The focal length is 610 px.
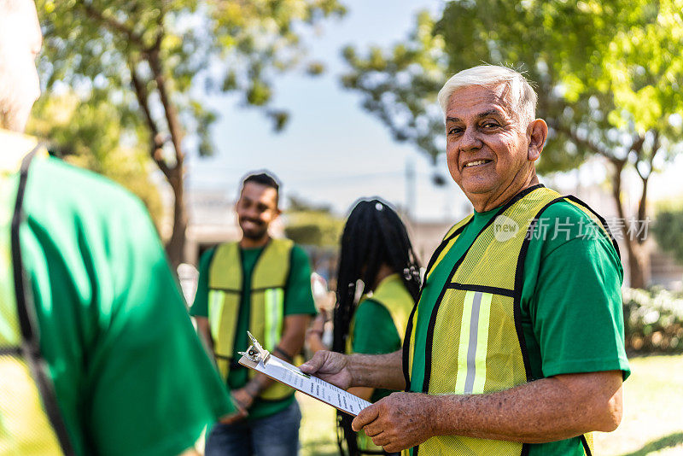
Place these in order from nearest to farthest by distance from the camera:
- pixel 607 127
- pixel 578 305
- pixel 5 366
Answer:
pixel 5 366, pixel 578 305, pixel 607 127

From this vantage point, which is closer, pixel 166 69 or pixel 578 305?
pixel 578 305

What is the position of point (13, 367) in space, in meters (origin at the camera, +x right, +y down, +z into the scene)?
(-0.50, 0.21, 0.93)

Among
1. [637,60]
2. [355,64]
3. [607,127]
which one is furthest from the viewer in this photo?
[355,64]

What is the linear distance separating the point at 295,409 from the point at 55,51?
192 inches

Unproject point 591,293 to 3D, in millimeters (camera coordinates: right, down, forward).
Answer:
(615, 161, 1494)

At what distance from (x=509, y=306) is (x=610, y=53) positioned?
485cm

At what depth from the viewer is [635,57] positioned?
5.42m

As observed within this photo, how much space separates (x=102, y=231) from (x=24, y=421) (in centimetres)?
31

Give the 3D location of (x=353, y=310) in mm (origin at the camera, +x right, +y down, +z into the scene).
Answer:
(63, 418, 3080)

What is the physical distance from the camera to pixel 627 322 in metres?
8.66

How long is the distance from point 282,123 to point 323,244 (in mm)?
27016

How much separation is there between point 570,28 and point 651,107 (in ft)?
3.59

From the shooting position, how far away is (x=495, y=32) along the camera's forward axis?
243 inches

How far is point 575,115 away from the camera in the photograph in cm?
1060

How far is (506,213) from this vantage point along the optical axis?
72.7 inches

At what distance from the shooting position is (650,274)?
3912 centimetres

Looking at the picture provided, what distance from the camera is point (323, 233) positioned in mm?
39031

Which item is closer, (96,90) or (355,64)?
(96,90)

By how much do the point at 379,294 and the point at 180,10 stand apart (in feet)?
19.7

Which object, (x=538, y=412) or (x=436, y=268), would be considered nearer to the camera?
(x=538, y=412)

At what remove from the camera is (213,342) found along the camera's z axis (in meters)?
3.73

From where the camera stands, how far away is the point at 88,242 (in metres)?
0.98
